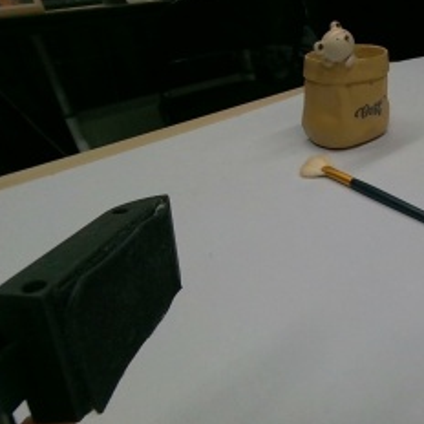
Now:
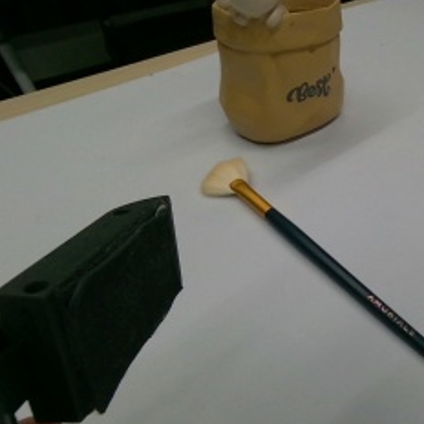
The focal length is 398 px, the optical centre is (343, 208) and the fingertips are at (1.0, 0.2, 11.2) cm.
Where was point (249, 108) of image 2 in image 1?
[328, 123]
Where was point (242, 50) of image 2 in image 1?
[326, 83]
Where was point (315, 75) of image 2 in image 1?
[373, 100]
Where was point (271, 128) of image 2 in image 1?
[343, 136]
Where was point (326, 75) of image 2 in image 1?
[379, 100]
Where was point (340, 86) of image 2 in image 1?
[388, 111]
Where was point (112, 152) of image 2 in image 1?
[228, 158]
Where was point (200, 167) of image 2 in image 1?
[295, 162]
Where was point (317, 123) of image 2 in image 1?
[372, 134]
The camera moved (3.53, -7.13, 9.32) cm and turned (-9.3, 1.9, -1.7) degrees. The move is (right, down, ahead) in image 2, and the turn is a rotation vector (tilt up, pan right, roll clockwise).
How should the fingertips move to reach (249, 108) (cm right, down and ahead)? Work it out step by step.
Same point in image 1: (328, 123)
Lens distortion: small
Without the rotation = (328, 123) rotated by (9.3, -1.9, 1.7) degrees = (317, 52)
Parallax in x = 317 - 249 = 68 px
Pixels from centre = 317 - 343 = -26 px
Depth = (focal length · move right - pixels from centre · move ahead) / parallax = (398 · 3.53 - (-26) · 9.32) / 68 = (1404.94 - (-242.32)) / 68 = 1647.26 / 68 = 24.2 cm
Right of the camera = (x - centre x) · depth / focal length = (249 - 343) · 24.2 / 398 = -5.7 cm
Down from the camera = (y - centre y) · depth / focal length = (108 - 208) · 24.2 / 398 = -6.1 cm
From the fingertips = (right, down, depth) - fingertips = (-5.7, -6.1, 24.2) - (1.0, 0.2, 11.2) = (-6.7, -6.3, 13.0) cm
Between the fingers? no
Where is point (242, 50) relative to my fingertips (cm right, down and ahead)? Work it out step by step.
Same point in image 1: (326, 83)
Lens distortion: small
Without the rotation = (326, 83) rotated by (9.3, -1.9, 1.7) degrees = (316, 6)
Parallax in x = 316 - 242 = 74 px
Pixels from centre = 316 - 343 = -27 px
Depth = (focal length · move right - pixels from centre · move ahead) / parallax = (398 · 3.53 - (-27) · 9.32) / 74 = (1404.94 - (-251.64)) / 74 = 1656.58 / 74 = 22.4 cm
Right of the camera = (x - centre x) · depth / focal length = (242 - 343) · 22.4 / 398 = -5.7 cm
Down from the camera = (y - centre y) · depth / focal length = (50 - 208) · 22.4 / 398 = -8.9 cm
From the fingertips = (right, down, depth) - fingertips = (-5.7, -8.9, 22.4) - (1.0, 0.2, 11.2) = (-6.7, -9.1, 11.2) cm
Between the fingers? no
